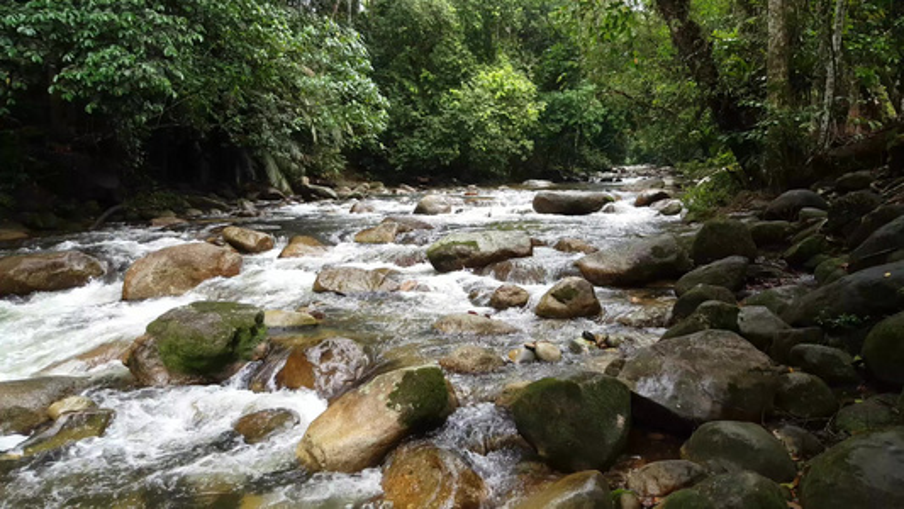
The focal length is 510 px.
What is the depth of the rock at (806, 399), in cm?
299.2
